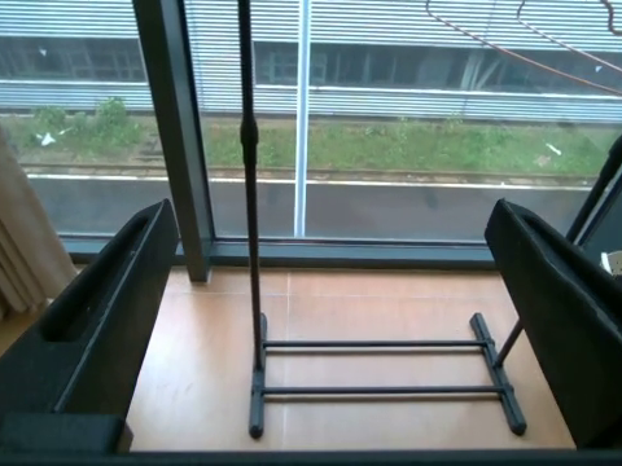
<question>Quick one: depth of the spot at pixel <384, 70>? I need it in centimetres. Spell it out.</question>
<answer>One hundred twenty-five centimetres</answer>
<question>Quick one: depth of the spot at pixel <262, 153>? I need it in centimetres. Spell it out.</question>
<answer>One hundred forty-three centimetres</answer>
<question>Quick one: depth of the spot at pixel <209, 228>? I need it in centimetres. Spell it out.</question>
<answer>One hundred fifty-eight centimetres</answer>
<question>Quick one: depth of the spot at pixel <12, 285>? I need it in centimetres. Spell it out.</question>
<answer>One hundred thirty-two centimetres</answer>
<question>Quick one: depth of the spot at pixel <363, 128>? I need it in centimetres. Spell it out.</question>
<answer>One hundred thirty-eight centimetres</answer>
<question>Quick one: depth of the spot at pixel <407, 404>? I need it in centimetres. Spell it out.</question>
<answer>One hundred twenty-five centimetres</answer>
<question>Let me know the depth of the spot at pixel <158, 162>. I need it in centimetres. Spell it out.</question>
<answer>One hundred forty-four centimetres</answer>
